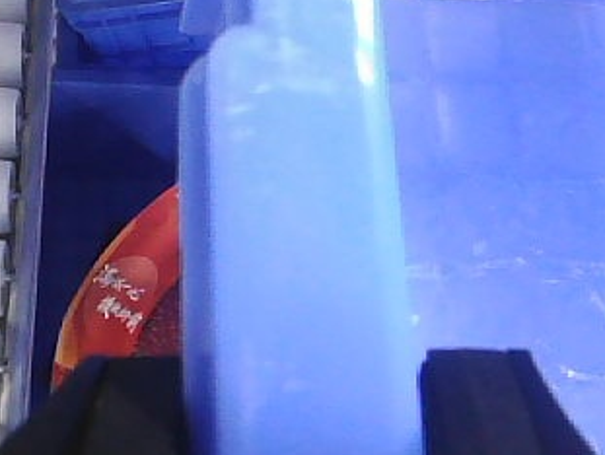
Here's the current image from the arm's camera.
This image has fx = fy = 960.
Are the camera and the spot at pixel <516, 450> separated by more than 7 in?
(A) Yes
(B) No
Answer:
(B)
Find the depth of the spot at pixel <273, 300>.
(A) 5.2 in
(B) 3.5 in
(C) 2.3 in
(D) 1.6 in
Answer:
(B)
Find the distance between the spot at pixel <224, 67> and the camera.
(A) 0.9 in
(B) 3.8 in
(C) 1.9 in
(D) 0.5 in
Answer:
(B)
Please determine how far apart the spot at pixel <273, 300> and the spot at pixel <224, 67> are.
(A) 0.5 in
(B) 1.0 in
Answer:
(B)
